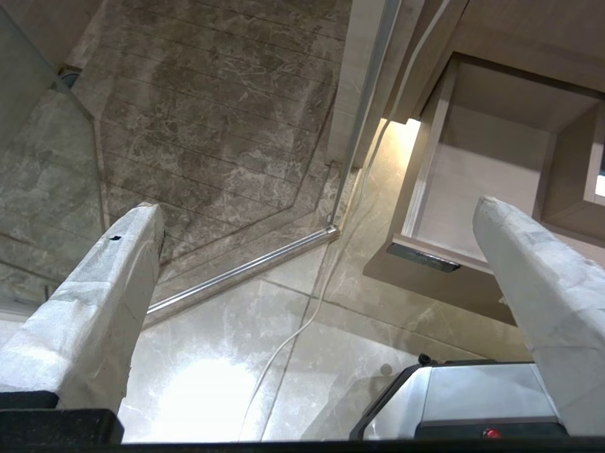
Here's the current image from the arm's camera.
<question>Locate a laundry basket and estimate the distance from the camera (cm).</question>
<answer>no laundry basket visible</answer>
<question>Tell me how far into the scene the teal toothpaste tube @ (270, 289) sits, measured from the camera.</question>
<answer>not visible</answer>
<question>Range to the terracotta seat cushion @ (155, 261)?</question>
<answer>terracotta seat cushion not found</answer>
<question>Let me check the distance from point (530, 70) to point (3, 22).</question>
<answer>85.4 centimeters</answer>
